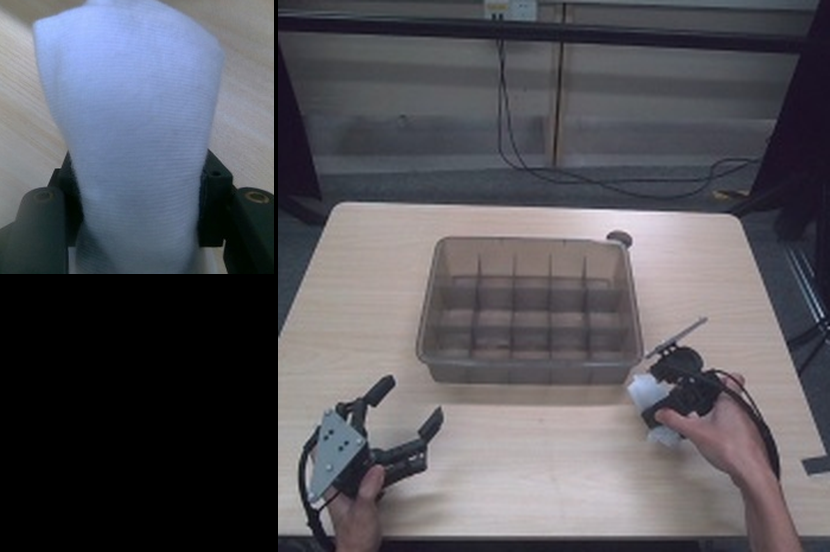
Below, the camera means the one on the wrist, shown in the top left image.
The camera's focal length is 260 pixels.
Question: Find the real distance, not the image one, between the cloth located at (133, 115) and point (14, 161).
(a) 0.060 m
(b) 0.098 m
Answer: (b)

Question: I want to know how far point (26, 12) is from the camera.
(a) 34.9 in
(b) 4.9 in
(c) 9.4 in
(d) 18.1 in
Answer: (b)

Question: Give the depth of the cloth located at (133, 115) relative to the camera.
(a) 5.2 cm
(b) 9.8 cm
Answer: (a)

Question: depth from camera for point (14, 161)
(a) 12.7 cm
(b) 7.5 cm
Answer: (a)

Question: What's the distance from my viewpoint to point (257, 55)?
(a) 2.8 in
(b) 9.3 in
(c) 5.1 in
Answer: (c)

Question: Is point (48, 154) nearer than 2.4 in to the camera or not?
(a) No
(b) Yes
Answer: (a)

